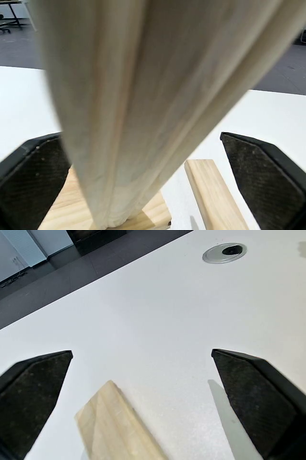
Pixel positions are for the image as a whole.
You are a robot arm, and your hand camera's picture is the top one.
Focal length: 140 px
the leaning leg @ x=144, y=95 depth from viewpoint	3.7 cm.
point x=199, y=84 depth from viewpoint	3.7 cm.
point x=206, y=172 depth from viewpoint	19.9 cm.
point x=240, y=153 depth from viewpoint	8.1 cm.
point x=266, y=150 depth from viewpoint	6.6 cm.
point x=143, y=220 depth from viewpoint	13.7 cm.
